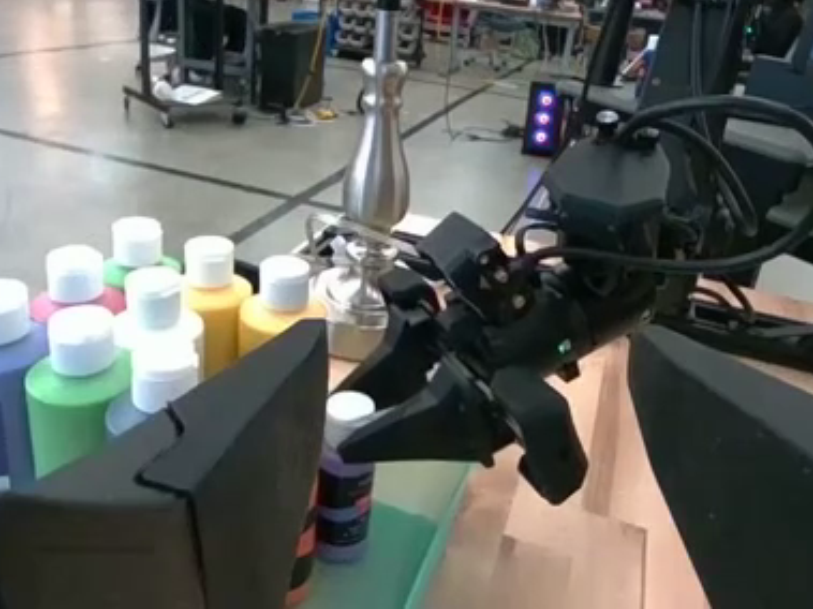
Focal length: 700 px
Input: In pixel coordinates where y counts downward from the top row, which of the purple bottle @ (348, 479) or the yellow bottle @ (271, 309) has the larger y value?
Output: The purple bottle
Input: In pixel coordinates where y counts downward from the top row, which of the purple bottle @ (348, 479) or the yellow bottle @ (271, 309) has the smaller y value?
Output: The yellow bottle
